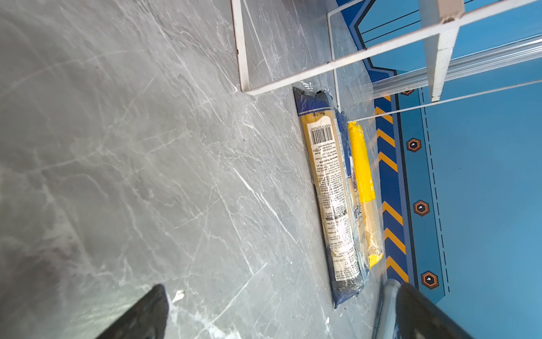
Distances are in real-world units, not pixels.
> Estimate the distance that separates the spot at pixel (215, 285) and the spot at pixel (420, 167).
Best guess: 78.6 cm.
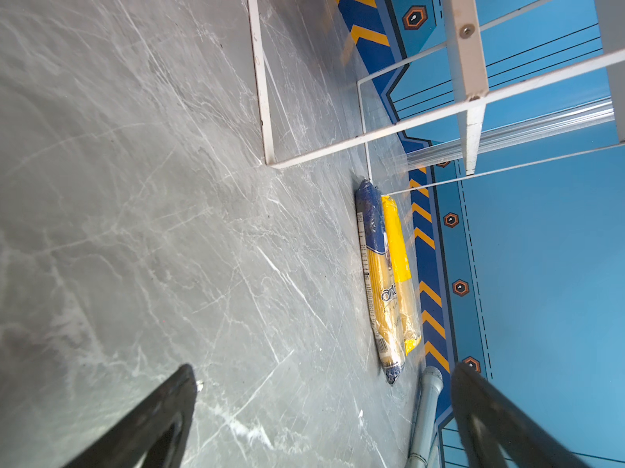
> Estimate the distance that separates the spot at pixel (433, 332) and the spot at pixel (333, 29).
Best guess: 75.7 cm.
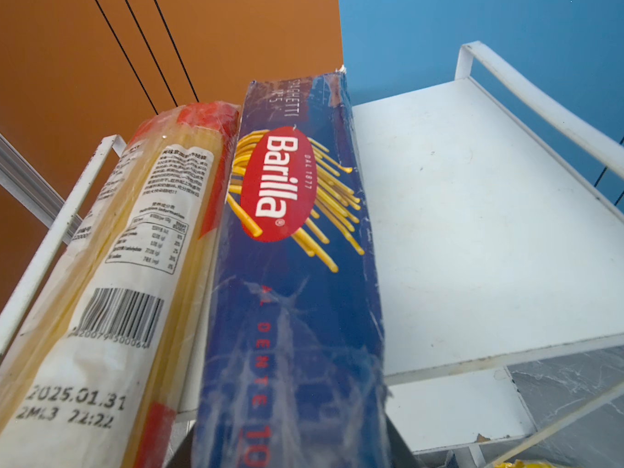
> Estimate the distance that separates the spot at pixel (515, 286) and the spot at pixel (42, 63).
Best guess: 58.5 cm.
